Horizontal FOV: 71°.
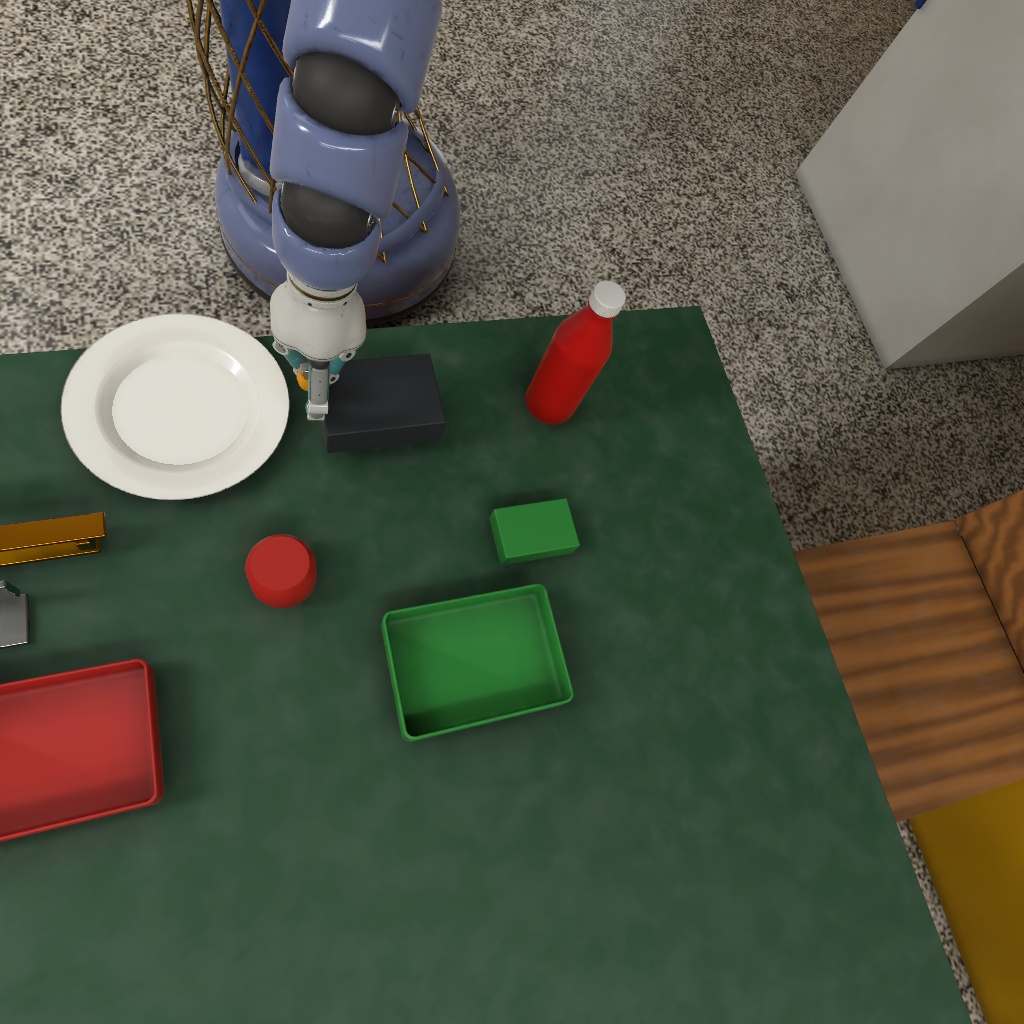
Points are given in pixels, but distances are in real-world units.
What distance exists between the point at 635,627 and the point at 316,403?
1.417ft

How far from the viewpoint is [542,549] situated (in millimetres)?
808

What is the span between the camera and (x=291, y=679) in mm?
726

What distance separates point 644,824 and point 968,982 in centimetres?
133.3

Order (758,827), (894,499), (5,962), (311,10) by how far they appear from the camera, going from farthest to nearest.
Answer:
(894,499) > (758,827) > (5,962) > (311,10)

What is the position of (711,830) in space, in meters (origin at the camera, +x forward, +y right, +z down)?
(0.768, 0.214, 0.341)

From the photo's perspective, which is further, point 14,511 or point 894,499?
point 894,499

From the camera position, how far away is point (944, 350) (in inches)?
82.83

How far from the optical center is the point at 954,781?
1.189 metres

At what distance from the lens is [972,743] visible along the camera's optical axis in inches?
48.11

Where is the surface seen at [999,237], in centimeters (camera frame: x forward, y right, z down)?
(174.9, 118.8, -66.9)

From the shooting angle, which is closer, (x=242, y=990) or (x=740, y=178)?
(x=242, y=990)

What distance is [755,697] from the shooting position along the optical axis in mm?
835

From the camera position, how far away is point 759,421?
1.954m

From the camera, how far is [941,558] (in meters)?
1.349

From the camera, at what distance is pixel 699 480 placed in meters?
0.925

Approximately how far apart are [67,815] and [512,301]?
1568 mm

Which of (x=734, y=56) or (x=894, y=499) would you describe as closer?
(x=894, y=499)

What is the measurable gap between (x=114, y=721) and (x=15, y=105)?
1839 millimetres

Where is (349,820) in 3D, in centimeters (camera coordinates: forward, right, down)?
(69.2, -15.7, 29.8)

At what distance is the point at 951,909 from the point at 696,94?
242.6 centimetres

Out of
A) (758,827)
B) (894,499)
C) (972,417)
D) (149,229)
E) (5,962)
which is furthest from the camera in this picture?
(972,417)

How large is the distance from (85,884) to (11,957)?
7.0 cm
